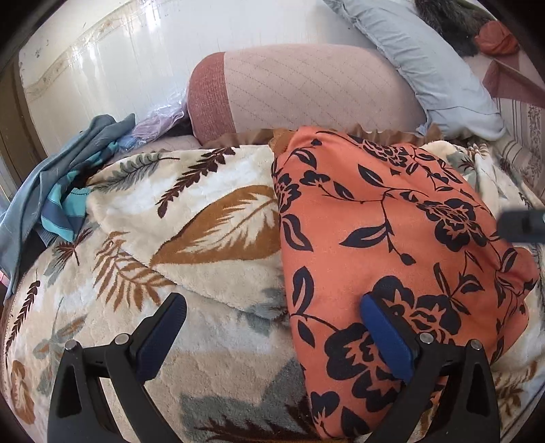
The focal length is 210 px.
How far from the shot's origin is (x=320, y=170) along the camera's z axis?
0.17 m

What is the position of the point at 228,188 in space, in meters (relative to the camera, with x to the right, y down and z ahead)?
(-0.055, -0.060, 0.261)

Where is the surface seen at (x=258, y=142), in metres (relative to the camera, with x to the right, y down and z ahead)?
(-0.022, -0.151, 0.320)

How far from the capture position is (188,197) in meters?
0.26

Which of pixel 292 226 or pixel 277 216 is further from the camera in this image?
pixel 277 216

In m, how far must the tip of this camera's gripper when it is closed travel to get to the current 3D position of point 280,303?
0.03

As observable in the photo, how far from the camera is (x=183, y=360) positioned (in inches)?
5.11

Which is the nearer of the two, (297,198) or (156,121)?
(297,198)

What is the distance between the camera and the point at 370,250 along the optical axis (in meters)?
0.12

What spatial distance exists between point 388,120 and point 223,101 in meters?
0.38

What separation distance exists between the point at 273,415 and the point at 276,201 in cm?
20.7

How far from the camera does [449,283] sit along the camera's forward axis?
0.10 m

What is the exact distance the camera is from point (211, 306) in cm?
15.8

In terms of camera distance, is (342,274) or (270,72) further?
(270,72)

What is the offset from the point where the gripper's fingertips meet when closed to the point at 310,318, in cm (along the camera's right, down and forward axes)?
(2.2, 1.2, -2.2)

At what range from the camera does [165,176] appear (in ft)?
0.95

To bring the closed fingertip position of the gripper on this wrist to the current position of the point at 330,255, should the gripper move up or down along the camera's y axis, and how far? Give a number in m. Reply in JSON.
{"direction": "up", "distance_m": 0.022}

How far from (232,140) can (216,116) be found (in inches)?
4.07

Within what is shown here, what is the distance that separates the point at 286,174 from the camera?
18.3 centimetres

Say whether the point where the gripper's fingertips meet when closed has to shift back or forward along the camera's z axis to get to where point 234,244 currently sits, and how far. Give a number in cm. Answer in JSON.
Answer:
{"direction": "forward", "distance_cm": 7.0}

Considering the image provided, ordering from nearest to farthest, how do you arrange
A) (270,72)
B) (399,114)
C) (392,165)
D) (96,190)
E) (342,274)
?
(342,274) < (392,165) < (96,190) < (270,72) < (399,114)

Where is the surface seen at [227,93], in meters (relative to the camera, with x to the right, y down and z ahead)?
(-0.089, -0.286, 0.349)

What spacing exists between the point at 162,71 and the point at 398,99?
727 millimetres

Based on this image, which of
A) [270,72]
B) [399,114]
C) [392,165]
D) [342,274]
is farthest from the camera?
[399,114]

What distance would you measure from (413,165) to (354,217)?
138mm

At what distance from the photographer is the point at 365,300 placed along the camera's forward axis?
0.323 ft

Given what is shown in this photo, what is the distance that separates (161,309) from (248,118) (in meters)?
0.40
